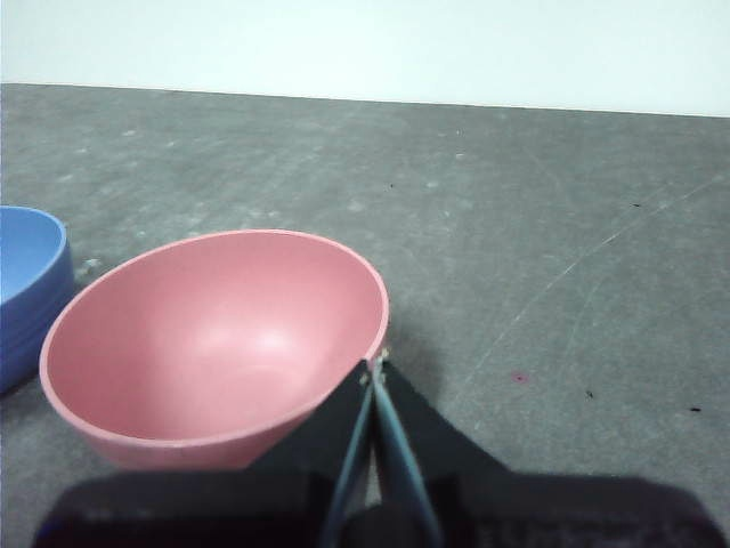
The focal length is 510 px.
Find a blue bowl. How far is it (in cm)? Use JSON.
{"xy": [49, 280], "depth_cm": 27.1}
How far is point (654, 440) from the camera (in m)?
0.256
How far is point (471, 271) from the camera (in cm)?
38.3
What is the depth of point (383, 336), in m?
0.211
